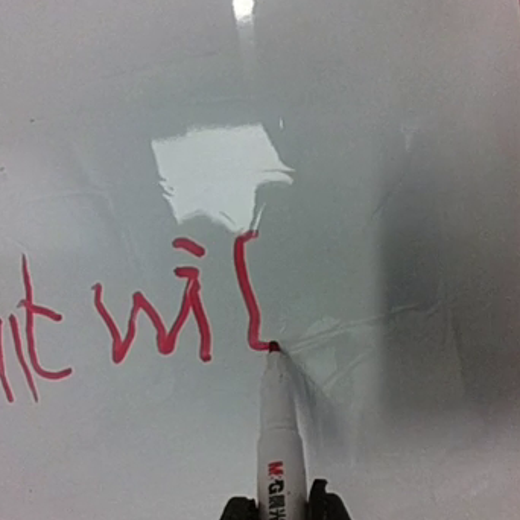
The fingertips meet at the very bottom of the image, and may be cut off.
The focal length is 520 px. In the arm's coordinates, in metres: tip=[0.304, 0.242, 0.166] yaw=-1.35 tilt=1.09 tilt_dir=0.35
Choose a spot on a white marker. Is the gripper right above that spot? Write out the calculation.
White marker: pixel (283, 496)
Where the gripper would land: (293, 516)
Gap right in the image ~ 0.001 m
Gap up in the image ~ 0.003 m
Image right, in the arm's axes = (cos(yaw), sin(yaw)) = (cos(-1.35), sin(-1.35)) = (0.219, -0.976)
Image up, in the arm's axes = (-sin(yaw), cos(yaw)) = (0.976, 0.219)
Move = gap right * image right + gap up * image up = 0.001 * (0.219, -0.976) + 0.003 * (0.976, 0.219) = (0.003, 0.000) m
Goal = tip + move = (0.304, 0.242) + (0.003, 0.000) = (0.307, 0.242) m
Distance to move = sqrt(0.003**2 + 0.000**2) = 0.003 m
Lined up (within 0.02 m)? 0.003 < 0.02, so yes
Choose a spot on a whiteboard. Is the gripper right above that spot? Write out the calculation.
Whiteboard: pixel (186, 131)
Where the gripper would land: (293, 516)
Gap right in the image ~ -0.020 m
Gap up in the image ~ 0.089 m
Image right, in the arm's axes = (cos(yaw), sin(yaw)) = (cos(-1.35), sin(-1.35)) = (0.219, -0.976)
Image up, in the arm's axes = (-sin(yaw), cos(yaw)) = (0.976, 0.219)
Move = gap right * image right + gap up * image up = -0.020 * (0.219, -0.976) + 0.089 * (0.976, 0.219) = (0.082, 0.039) m
Goal = tip + move = (0.304, 0.242) + (0.082, 0.039) = (0.386, 0.281) m
Distance to move = sqrt(0.082**2 + 0.039**2) = 0.091 m
Lined up (within 0.02 m)? 0.091 >= 0.02, so no
